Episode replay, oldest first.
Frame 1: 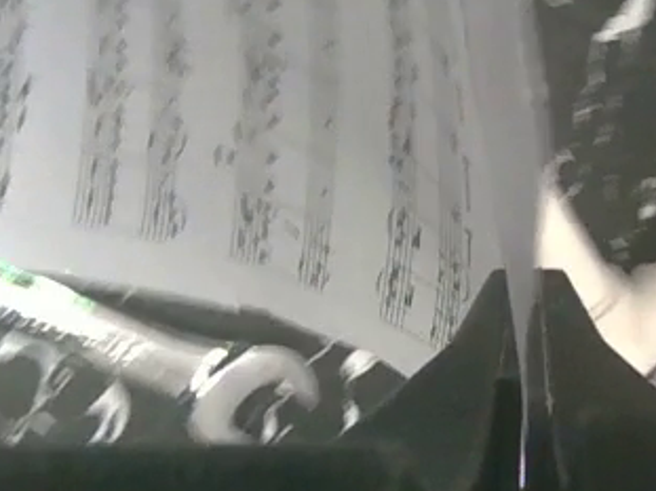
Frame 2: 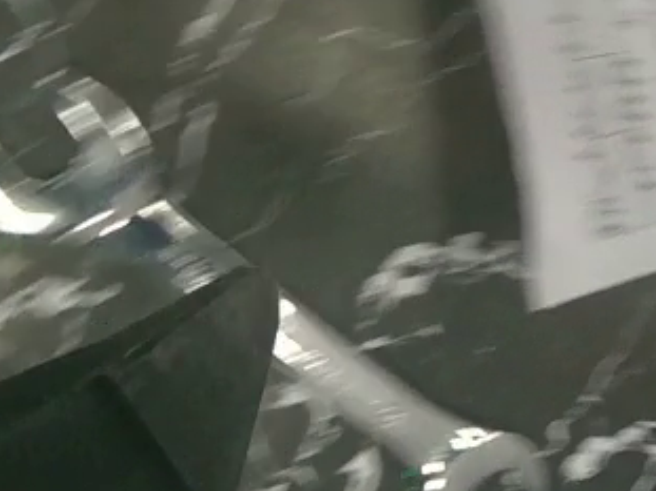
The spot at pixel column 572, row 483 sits 34.8 centimeters from the camera.
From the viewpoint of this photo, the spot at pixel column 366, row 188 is 30.9 centimeters away.
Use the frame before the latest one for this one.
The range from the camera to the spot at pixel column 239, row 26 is 28.7 centimeters.
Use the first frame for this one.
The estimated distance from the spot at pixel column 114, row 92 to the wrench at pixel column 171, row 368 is 9.5 centimeters.
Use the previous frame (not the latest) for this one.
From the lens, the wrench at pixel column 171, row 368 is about 32.5 centimeters away.
